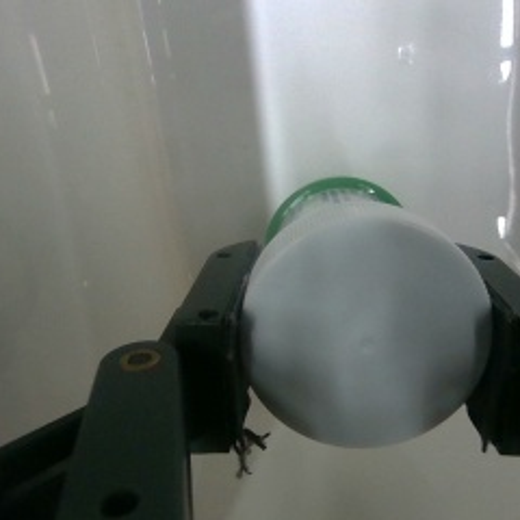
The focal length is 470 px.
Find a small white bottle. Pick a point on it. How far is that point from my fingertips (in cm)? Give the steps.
Where the fingertips would meet: pixel (339, 287), depth ≈ 11.2 cm
Small white bottle: pixel (369, 304), depth ≈ 7.7 cm
Forward = object depth − fingertip depth = 7.7 − 11.2 = -3.5 cm
Right of the fingertips ≈ 0.2 cm
Down from the fingertips ≈ 0.1 cm
Straight-line distance = √(forward² + right² + down²) = √((-3.5)² + 0.2² + 0.1²) = 3.5 cm
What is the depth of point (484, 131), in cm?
14.5
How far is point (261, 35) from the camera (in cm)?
13.5
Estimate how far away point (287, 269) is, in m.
0.077
